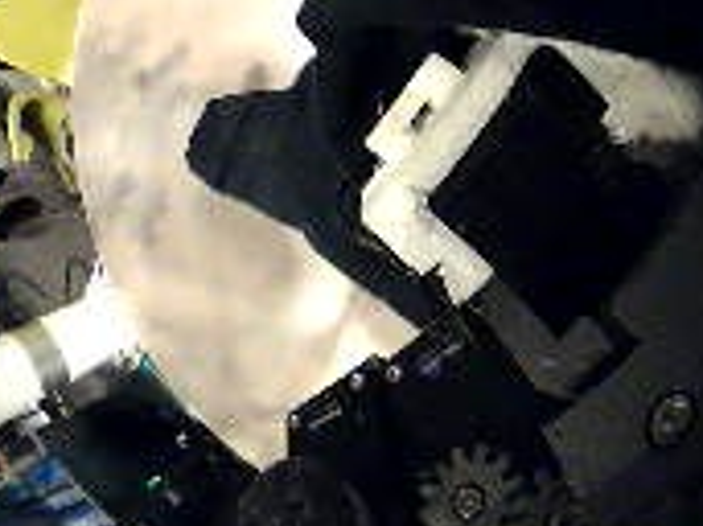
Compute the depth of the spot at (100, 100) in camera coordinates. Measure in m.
0.203 m
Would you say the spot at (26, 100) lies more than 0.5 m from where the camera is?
Yes
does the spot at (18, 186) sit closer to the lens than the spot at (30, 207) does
Yes
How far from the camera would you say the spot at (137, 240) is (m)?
0.250 m
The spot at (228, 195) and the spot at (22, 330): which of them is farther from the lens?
The spot at (22, 330)
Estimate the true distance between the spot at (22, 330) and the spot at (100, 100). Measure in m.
0.305 m
